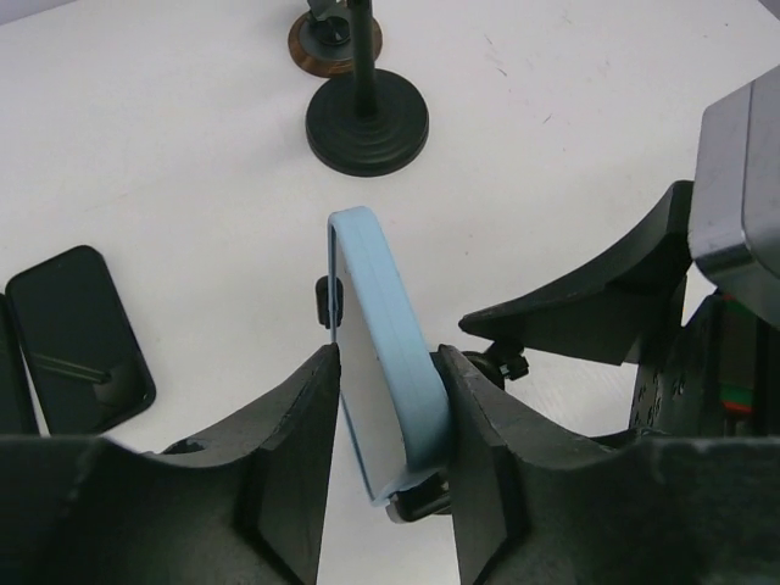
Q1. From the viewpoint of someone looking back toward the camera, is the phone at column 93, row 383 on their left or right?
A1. right

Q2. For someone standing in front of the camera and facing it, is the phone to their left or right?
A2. right

